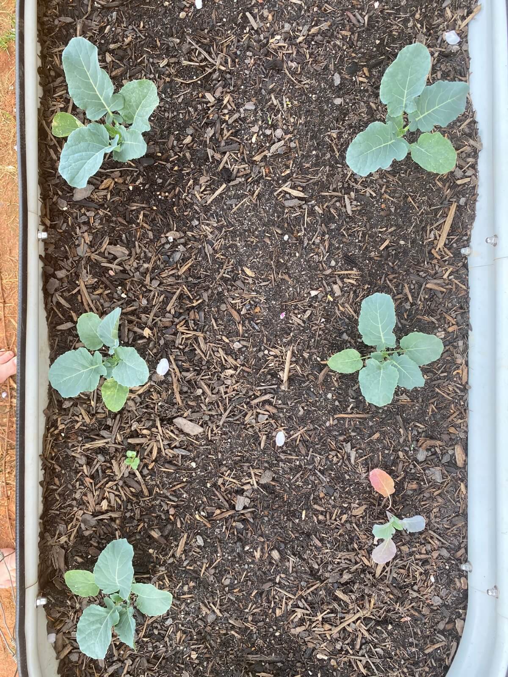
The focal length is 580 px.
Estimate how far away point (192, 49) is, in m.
1.073
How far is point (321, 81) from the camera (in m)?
1.078
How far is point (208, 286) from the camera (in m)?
1.092
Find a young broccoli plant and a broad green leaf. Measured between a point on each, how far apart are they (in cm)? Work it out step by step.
Young broccoli plant: pixel (96, 108), depth ≈ 100.3 cm
Broad green leaf: pixel (87, 78), depth ≈ 97.0 cm
Gap in the image plane ≈ 3.7 cm
Depth gap = 100.3 − 97.0 = 3.3 cm
Straight-line distance = √(gap in the image plane² + depth gap²) = √(3.7² + 3.3²) = 5.0 cm
